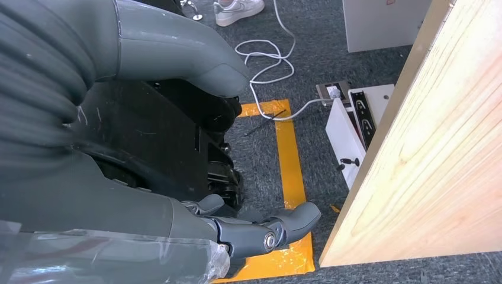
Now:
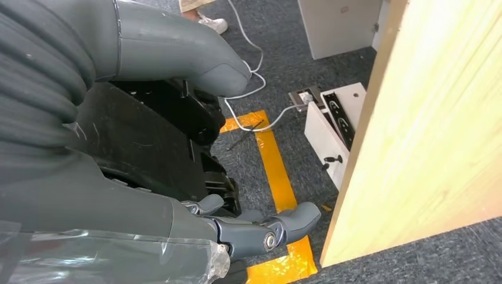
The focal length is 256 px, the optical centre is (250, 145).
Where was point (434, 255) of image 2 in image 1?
[439, 276]
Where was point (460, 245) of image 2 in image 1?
[470, 271]
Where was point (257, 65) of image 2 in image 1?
[288, 52]
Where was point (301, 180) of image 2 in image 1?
[314, 176]
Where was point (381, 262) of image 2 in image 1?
[382, 273]
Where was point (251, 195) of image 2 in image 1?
[261, 184]
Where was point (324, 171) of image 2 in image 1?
[338, 171]
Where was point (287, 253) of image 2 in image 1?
[288, 247]
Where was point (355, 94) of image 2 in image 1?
[385, 96]
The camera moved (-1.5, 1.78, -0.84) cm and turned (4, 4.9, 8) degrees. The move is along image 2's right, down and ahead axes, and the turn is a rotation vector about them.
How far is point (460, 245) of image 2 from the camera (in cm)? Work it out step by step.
In image 1: (470, 271)
Lens distortion: small
With the camera's turn undone = (470, 271) rotated by (-4, -4.9, -8) degrees = (456, 254)
Disparity in y = 254 - 245 = 9 px, too small to triangulate
Depth by eye ≈ 62.4 cm
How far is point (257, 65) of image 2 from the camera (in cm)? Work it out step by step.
In image 1: (288, 52)
Lens distortion: small
With the camera's turn undone = (288, 52) rotated by (-4, -4.9, -8) degrees = (254, 70)
Disparity in y = 70 - 65 = 5 px, too small to triangulate
Depth by eye ≈ 115.7 cm
